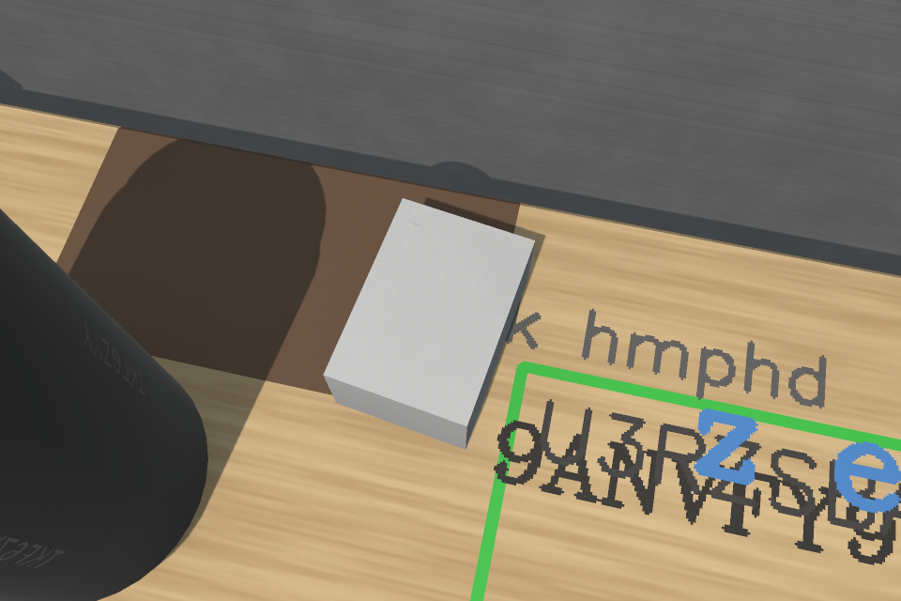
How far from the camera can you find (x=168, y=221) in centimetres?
26.2

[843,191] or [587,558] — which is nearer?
[587,558]

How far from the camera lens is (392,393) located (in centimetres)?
21.2

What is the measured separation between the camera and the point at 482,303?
22.2 centimetres

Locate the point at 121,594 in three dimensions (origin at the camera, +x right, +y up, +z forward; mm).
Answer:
(-88, -79, 217)

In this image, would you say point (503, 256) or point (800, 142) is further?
point (800, 142)

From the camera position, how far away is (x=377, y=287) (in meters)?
0.224

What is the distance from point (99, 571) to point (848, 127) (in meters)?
0.553

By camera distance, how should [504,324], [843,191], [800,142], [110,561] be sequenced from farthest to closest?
[843,191]
[800,142]
[504,324]
[110,561]

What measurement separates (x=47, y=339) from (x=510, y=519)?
5.26 inches

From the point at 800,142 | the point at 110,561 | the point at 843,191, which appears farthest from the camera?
the point at 843,191

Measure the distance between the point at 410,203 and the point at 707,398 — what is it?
10.4cm

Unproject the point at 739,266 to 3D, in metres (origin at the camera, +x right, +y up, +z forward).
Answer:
(0.091, 0.011, 0.255)

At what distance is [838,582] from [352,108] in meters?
0.549

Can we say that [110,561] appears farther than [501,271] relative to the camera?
No

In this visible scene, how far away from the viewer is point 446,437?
22.7 cm

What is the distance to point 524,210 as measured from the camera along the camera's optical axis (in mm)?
263

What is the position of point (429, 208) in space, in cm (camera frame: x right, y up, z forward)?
(-0.6, 2.7, 23.4)

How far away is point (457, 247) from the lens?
0.229 m

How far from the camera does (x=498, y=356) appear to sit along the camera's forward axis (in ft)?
0.788

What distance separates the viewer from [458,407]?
8.28 inches

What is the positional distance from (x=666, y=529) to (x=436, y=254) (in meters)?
0.099

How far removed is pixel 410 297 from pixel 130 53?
1.833 ft
